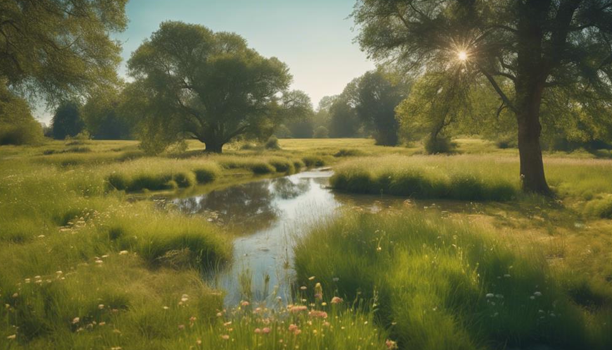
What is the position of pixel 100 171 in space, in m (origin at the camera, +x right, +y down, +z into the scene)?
(-10.46, -0.19, 19.02)

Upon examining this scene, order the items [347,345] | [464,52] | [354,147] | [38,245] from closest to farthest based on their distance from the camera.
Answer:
[347,345]
[38,245]
[464,52]
[354,147]

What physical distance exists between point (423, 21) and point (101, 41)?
1181 cm

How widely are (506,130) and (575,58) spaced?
5720mm

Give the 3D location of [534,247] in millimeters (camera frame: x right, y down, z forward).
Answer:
(4106, 1308, 6838)

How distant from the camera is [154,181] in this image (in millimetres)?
20211

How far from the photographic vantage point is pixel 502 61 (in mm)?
13532

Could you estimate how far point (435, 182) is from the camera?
1653cm

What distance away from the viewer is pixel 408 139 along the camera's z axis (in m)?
25.0

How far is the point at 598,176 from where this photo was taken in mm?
15033

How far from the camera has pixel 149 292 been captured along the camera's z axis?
5.80 meters

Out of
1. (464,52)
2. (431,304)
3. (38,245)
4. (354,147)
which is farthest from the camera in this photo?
(354,147)

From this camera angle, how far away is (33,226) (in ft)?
27.1

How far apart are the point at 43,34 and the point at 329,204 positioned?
11447 millimetres

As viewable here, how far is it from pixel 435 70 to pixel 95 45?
1298 centimetres

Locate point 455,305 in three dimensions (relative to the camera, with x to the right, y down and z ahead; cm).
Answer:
(200, 174, 506)

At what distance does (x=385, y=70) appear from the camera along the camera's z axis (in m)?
16.1

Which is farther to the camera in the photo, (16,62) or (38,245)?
(16,62)

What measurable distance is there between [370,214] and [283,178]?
687 inches

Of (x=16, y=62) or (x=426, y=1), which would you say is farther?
(x=426, y=1)

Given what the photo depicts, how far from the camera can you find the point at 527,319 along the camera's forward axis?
4969 mm

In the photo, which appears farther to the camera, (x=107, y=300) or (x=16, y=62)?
(x=16, y=62)

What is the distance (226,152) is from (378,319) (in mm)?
36045
